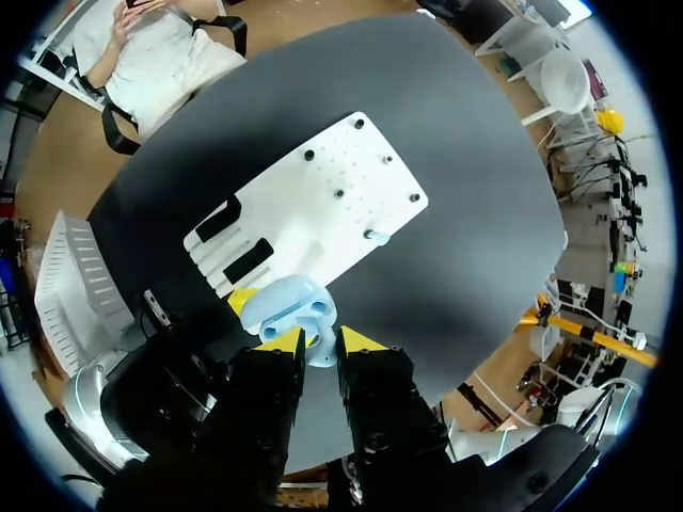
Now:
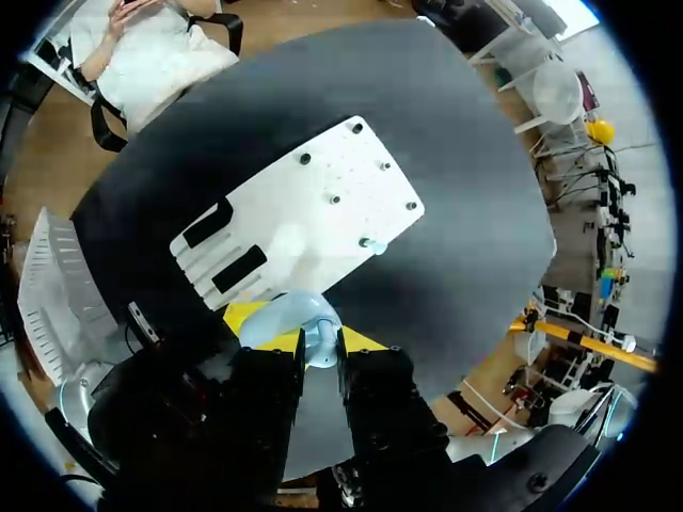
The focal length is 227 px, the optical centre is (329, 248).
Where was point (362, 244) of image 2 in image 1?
[366, 236]
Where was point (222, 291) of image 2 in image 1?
[233, 282]
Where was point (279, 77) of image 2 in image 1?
[282, 78]
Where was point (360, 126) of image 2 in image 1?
[361, 121]
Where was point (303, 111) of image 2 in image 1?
[306, 110]
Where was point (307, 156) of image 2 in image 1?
[311, 152]
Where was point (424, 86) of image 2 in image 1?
[425, 81]
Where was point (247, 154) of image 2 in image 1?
[254, 153]
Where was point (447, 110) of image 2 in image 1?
[450, 103]
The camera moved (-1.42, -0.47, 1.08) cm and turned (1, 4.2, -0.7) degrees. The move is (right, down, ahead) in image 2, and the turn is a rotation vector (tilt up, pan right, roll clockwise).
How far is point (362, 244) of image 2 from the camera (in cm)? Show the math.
Same point in image 1: (366, 236)
Lens distortion: small
Without the rotation = (366, 236) rotated by (-1, -4.2, 0.7) degrees = (349, 240)
Parallax in x = 349 - 362 = -13 px
Pixels from centre = 349 - 329 = 20 px
Depth = (focal length · move right - pixels from centre · move ahead) / parallax = (227 · (-1.42) - 20 · 1.08) / (-13) = (-322.34 - 21.6) / (-13) = -343.94 / (-13) = 26.5 cm
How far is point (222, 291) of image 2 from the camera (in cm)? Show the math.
Same point in image 1: (233, 282)
Lens distortion: too large to triangulate
Depth ≈ 22.0 cm
